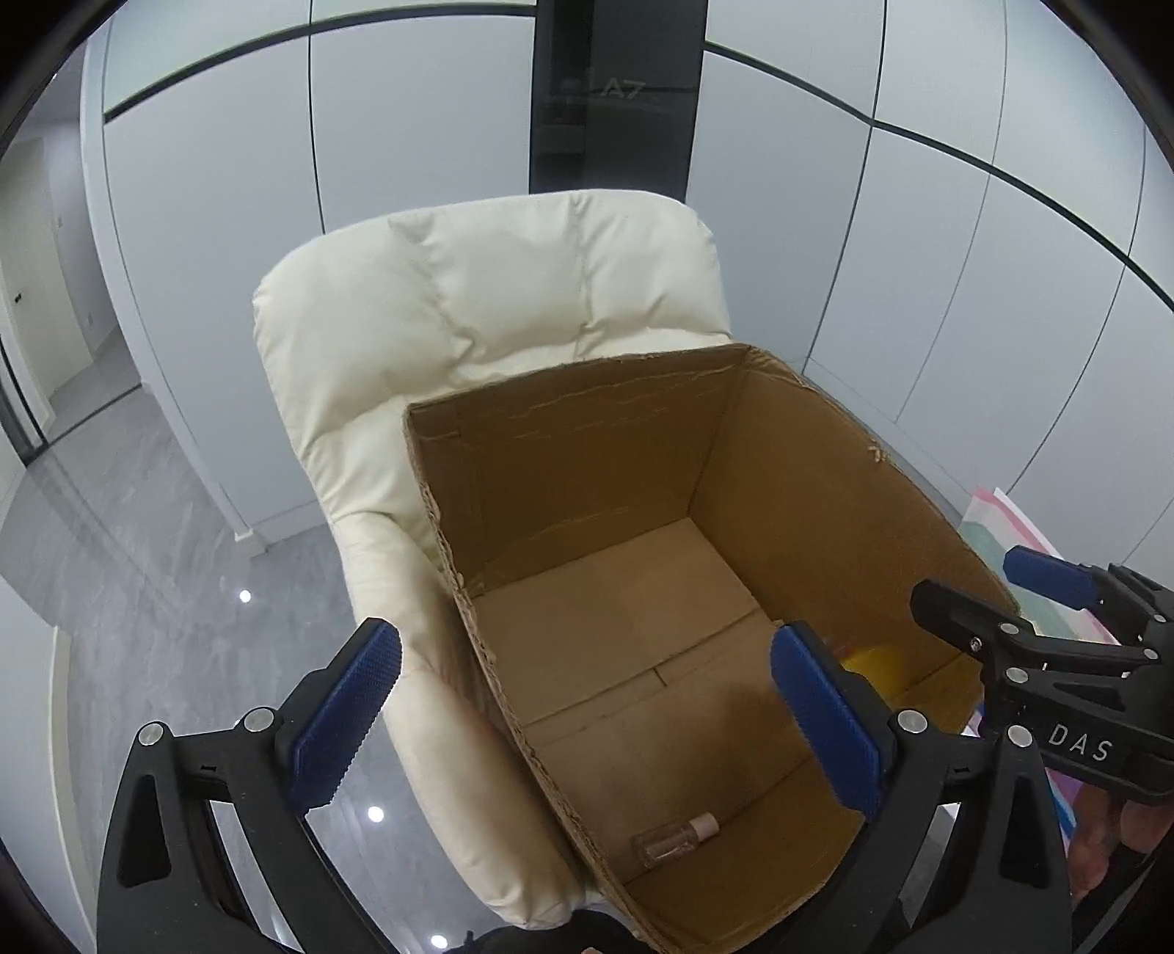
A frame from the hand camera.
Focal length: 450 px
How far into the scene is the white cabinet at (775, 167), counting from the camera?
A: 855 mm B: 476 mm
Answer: A
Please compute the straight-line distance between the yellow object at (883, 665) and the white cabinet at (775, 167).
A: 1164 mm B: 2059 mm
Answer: A
